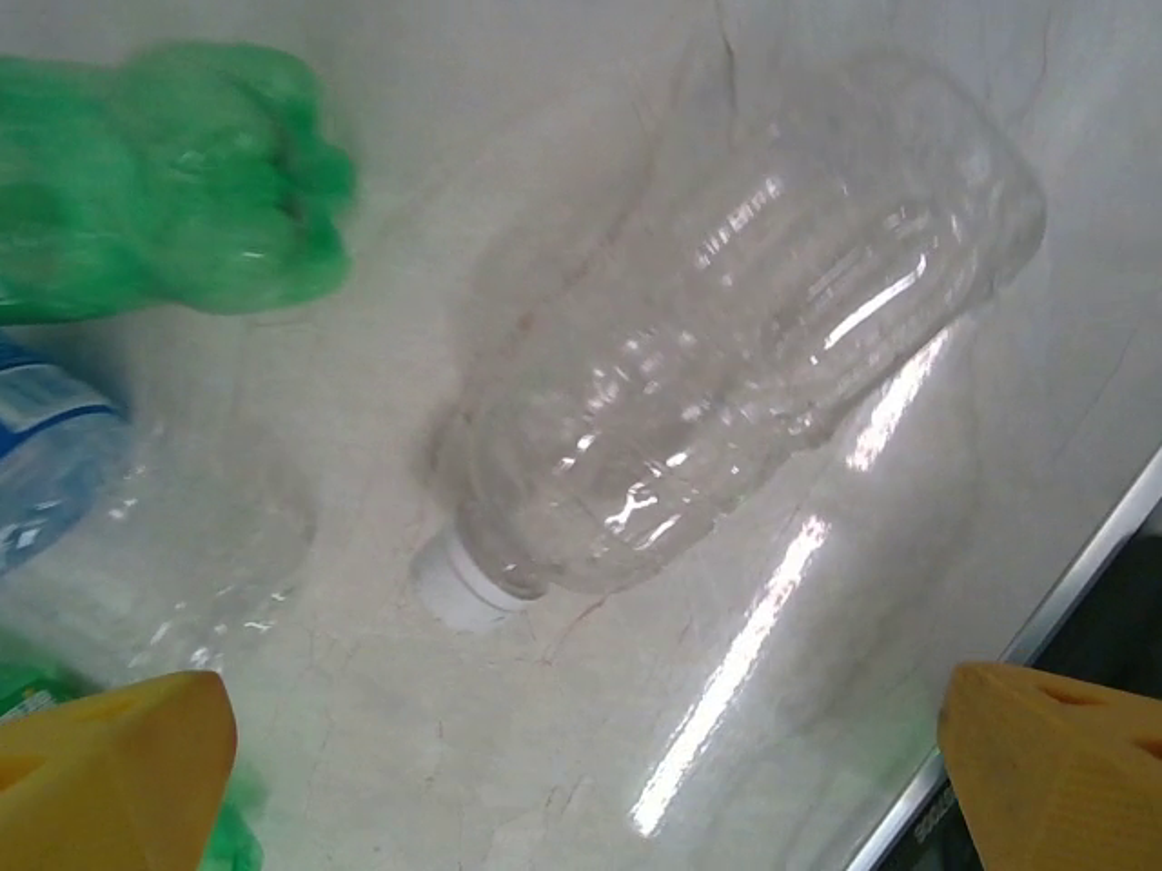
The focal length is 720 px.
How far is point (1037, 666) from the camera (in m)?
0.214
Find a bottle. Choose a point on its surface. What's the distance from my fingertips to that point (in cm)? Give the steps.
Where the fingertips would meet: pixel (583, 706), depth ≈ 9.3 cm
Bottle: pixel (623, 445), depth ≈ 17.5 cm
Ahead = object depth - fingertip depth = 17.5 - 9.3 = 8.2 cm
Right of the fingertips ≈ 1.1 cm
Down from the fingertips ≈ -3.3 cm
Straight-line distance = √(ahead² + right² + down²) = √(8.2² + 1.1² + (-3.3)²) = 8.9 cm
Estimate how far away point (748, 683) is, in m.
0.226
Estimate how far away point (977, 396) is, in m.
0.196
